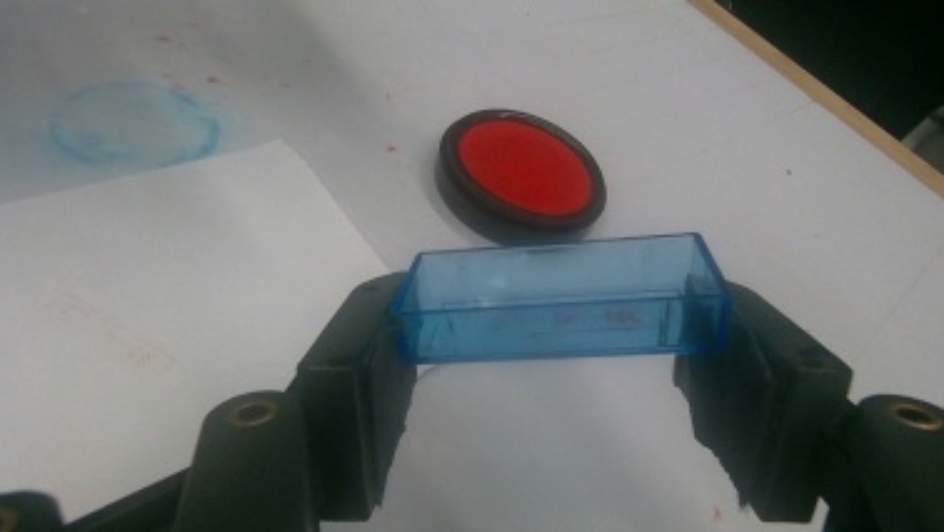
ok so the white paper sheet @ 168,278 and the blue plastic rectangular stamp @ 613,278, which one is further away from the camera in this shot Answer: the white paper sheet
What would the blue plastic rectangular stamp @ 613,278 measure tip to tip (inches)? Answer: 1.8 inches
